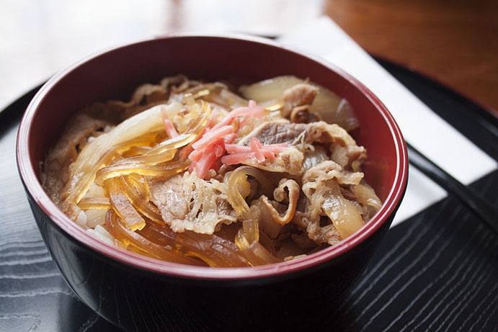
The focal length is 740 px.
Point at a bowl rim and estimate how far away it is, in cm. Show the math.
Pixel: (186, 268)
Edge pixels: (19, 171), (402, 194)
Size in pixels = sqrt((402 - 19)**2 + (194 - 171)**2) = 384 px
Real size ~ 13.7 cm
Distance from the camera = focal length * real size / size in pixels = 740 * 13.7 / 384 = 26.4 cm
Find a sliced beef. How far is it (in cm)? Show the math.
Pixel: (66, 158)
Edge pixels: (52, 199), (83, 113)
Size in pixels = sqrt((83 - 52)**2 + (199 - 113)**2) = 91 px
Real size ~ 4.0 cm
Distance from the camera = focal length * real size / size in pixels = 740 * 4.0 / 91 = 32.5 cm
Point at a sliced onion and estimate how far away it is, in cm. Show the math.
Pixel: (106, 150)
Edge pixels: (64, 190), (161, 106)
Size in pixels = sqrt((161 - 64)**2 + (190 - 106)**2) = 128 px
Real size ~ 5.5 cm
Distance from the camera = focal length * real size / size in pixels = 740 * 5.5 / 128 = 31.8 cm
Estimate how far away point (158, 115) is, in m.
0.328
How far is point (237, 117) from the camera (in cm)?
33.0
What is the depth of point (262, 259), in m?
0.278
